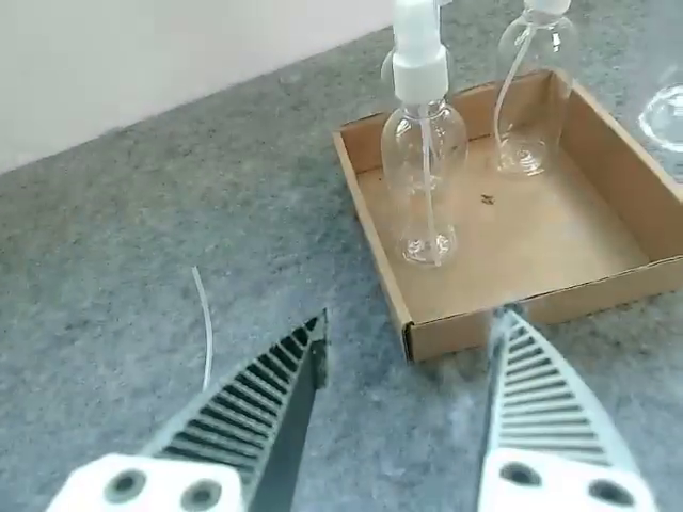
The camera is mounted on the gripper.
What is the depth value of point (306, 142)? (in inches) 14.6 in
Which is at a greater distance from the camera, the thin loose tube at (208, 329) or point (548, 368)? the thin loose tube at (208, 329)
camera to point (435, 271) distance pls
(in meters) 0.278 m
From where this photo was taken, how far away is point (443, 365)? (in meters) 0.245 m
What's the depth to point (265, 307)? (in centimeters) 28.4 cm
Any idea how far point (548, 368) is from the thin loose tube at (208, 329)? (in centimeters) 21.9 cm
